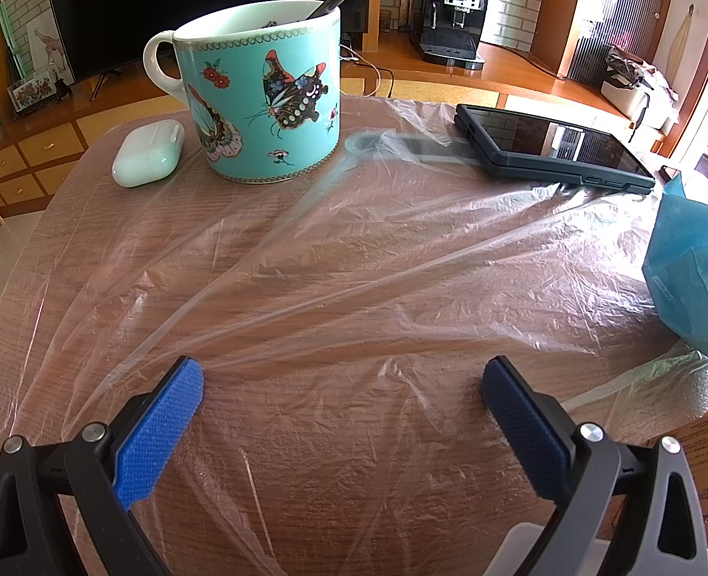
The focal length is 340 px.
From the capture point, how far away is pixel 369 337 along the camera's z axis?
122mm

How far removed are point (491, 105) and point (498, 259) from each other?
1.118 metres

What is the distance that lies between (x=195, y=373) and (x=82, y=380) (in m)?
0.059

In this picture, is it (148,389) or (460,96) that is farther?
(460,96)

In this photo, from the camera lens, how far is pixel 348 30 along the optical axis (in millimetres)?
919

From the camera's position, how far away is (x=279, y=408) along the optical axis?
10.7 centimetres

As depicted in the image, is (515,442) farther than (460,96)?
No

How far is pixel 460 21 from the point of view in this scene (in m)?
0.824

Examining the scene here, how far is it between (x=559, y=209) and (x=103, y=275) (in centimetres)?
24.3

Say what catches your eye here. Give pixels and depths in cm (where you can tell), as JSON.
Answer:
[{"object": "dark phone", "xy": [553, 147], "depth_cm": 17.5}, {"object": "teal butterfly mug", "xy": [263, 98], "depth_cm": 12.6}, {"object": "white earbud case", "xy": [147, 159], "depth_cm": 15.7}, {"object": "thin clear plastic sheet", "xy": [344, 263]}]

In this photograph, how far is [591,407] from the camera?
10.6 cm

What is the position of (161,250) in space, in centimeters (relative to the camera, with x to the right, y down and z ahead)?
(-9.0, -1.7, 13.9)

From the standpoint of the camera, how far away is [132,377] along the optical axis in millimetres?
107

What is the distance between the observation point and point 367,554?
0.268 ft

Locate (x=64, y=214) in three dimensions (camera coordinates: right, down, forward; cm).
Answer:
(-18.5, -4.4, 15.3)

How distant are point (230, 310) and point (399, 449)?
0.264 feet

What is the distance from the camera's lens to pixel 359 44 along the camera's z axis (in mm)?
962

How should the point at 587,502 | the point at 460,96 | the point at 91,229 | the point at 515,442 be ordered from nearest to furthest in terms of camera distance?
the point at 587,502 < the point at 515,442 < the point at 91,229 < the point at 460,96
